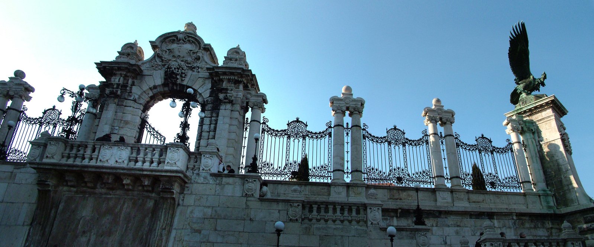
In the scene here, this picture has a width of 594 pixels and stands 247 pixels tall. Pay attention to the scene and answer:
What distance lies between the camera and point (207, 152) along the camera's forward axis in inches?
503

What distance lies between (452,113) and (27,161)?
16.9 meters

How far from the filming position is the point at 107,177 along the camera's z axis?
1187 centimetres

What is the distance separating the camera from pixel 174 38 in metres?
17.1

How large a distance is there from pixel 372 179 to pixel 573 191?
8.95 meters

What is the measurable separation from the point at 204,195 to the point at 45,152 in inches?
207

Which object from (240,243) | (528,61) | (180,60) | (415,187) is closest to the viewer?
(240,243)

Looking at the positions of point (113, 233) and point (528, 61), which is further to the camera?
point (528, 61)

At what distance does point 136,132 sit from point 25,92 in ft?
24.3

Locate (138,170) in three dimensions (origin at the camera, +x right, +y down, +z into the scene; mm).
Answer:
(-4855, 1438, 11688)

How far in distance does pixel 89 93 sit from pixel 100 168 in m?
6.66

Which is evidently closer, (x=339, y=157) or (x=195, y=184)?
(x=195, y=184)

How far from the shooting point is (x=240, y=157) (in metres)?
15.8

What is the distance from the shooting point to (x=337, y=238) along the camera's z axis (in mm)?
11633

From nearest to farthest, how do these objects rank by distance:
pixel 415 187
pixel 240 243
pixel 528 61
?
pixel 240 243
pixel 415 187
pixel 528 61

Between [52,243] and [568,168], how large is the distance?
20.3m

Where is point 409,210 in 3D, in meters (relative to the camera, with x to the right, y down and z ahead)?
(4.43, 3.44, 15.05)

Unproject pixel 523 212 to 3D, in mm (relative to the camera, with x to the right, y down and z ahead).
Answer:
(9485, 3713, 15914)

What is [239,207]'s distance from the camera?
39.3 feet

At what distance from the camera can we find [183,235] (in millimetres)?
11617

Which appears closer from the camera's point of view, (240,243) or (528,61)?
(240,243)

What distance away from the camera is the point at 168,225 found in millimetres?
11766

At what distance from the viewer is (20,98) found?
18250 millimetres
